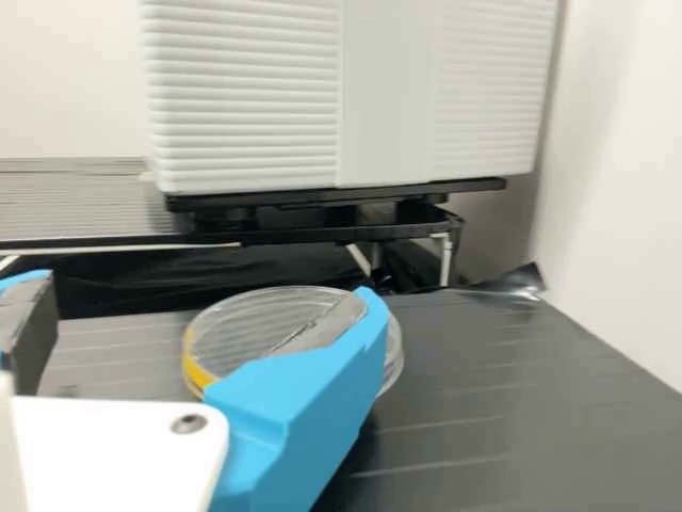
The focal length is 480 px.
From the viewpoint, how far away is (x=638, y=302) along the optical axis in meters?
0.352

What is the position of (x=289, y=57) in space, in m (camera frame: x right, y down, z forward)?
(-0.034, -0.131, 0.319)

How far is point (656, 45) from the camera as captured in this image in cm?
31.7

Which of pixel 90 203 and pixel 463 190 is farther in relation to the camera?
pixel 90 203

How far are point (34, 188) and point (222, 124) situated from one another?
0.395 m

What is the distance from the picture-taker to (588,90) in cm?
37.5

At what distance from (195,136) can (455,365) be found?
21.8 cm

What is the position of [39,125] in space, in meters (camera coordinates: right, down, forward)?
(-0.530, -0.229, 0.852)

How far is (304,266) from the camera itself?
78.0cm

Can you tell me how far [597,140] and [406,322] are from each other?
0.767 feet

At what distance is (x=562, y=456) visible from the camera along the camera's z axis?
0.170 meters

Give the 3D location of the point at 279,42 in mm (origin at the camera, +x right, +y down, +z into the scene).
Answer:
(-39, -138, 314)

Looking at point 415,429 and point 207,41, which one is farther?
point 207,41

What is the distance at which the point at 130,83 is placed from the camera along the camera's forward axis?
85.6 centimetres

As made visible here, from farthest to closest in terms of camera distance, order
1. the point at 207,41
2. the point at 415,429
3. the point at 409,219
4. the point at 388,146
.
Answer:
the point at 409,219
the point at 388,146
the point at 207,41
the point at 415,429

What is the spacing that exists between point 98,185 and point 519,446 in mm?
584

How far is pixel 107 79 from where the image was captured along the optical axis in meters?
0.847

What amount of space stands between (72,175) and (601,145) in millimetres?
650

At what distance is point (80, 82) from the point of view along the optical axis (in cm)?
84.2

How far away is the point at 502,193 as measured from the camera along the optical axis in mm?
492

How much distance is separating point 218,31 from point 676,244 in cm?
32.6

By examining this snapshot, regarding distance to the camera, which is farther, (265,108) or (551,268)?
(551,268)

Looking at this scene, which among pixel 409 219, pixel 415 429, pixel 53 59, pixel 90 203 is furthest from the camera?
pixel 53 59
